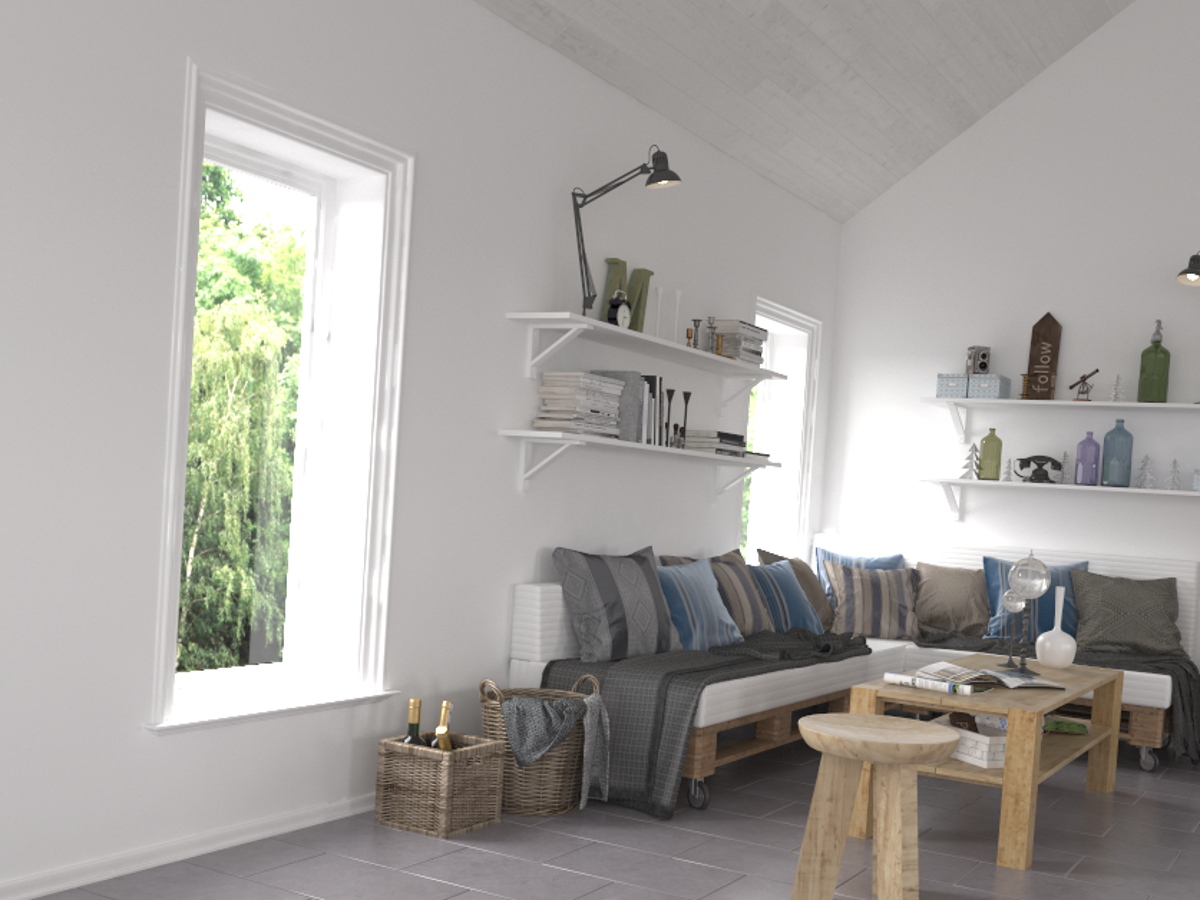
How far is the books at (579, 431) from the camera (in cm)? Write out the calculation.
Endpoints: (533, 427), (617, 434)
True size ≈ 31.7 cm
Size in the image = √((617 - 533)² + (434 - 427)²) = 84 px
Focal length ≈ 1270 px
Depth = focal length · true size / size in the image = 1270 · 31.7 / 84 = 479.3 cm
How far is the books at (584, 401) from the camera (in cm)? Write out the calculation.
Endpoints: (541, 400), (619, 403)
True size ≈ 29.1 cm
Size in the image = √((619 - 541)² + (403 - 400)²) = 78 px
Depth = focal length · true size / size in the image = 1270 · 29.1 / 78 = 473.8 cm
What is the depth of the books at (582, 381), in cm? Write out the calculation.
Endpoints: (541, 376), (624, 385)
True size ≈ 31.2 cm
Size in the image = √((624 - 541)² + (385 - 376)²) = 83 px
Depth = focal length · true size / size in the image = 1270 · 31.2 / 83 = 477.4 cm
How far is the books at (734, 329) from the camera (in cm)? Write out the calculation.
Endpoints: (707, 324), (768, 334)
True size ≈ 28.1 cm
Size in the image = √((768 - 707)² + (334 - 324)²) = 62 px
Depth = focal length · true size / size in the image = 1270 · 28.1 / 62 = 575.6 cm
